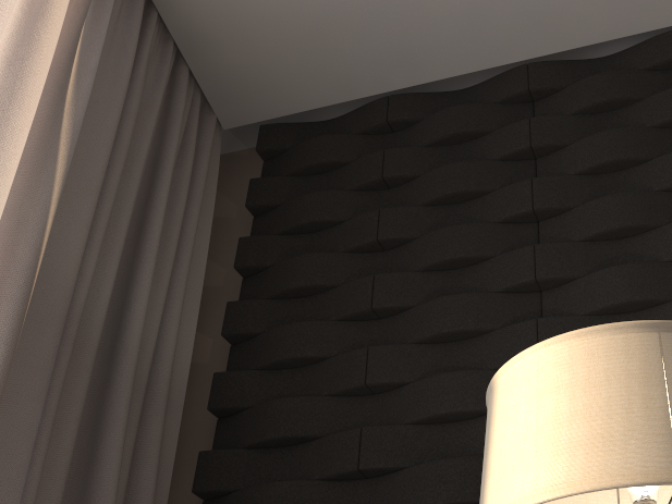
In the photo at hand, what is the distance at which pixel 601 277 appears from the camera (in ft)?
6.70

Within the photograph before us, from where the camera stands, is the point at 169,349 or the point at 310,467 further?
the point at 169,349

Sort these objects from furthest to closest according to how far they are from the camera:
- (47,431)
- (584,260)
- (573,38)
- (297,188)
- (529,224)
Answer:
1. (297,188)
2. (573,38)
3. (529,224)
4. (584,260)
5. (47,431)

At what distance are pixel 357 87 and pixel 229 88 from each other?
0.35m

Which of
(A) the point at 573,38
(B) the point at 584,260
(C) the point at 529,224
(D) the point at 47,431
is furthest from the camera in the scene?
(A) the point at 573,38

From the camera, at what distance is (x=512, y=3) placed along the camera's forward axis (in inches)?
93.1

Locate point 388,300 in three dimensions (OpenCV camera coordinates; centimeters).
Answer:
(12, 12, 227)

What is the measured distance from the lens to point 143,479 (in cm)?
216

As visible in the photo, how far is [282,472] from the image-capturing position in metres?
2.17

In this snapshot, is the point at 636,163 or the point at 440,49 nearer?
the point at 636,163

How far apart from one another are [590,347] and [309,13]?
1.53 m

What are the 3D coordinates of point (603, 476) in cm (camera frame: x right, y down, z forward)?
(31, 26, 107)

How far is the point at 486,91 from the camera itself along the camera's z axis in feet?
8.37

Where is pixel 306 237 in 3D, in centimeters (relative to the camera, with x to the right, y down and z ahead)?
(-7, -4, 254)

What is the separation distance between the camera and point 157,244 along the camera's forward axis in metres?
2.31

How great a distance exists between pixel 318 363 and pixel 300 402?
0.12 m

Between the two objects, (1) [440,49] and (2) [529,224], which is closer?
(2) [529,224]

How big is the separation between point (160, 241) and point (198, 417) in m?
0.44

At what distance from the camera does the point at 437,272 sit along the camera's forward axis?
2.29 metres

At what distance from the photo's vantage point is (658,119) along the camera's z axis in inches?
87.8

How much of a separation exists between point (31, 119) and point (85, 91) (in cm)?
21

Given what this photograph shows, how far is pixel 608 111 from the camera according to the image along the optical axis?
2.35 metres

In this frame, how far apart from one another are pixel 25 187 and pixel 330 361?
761 mm
